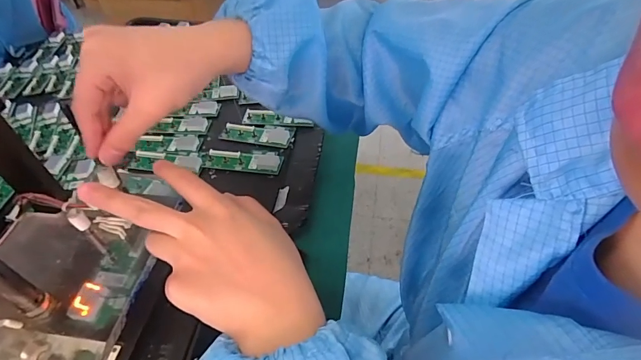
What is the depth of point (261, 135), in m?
0.521
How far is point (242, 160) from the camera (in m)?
0.486
